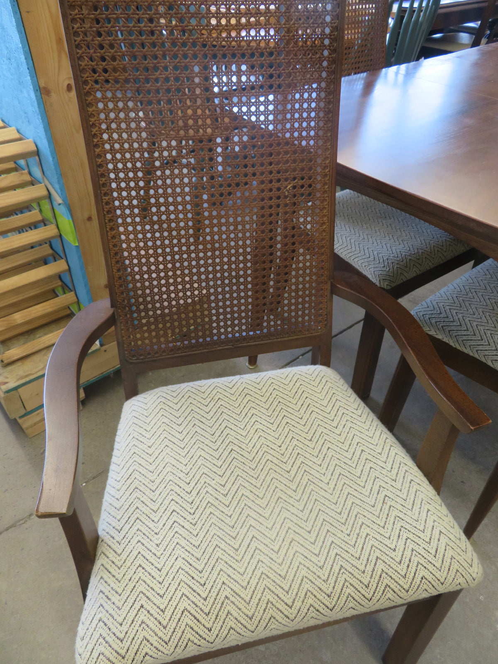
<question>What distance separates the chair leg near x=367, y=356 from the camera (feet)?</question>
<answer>About 6.0 ft</answer>
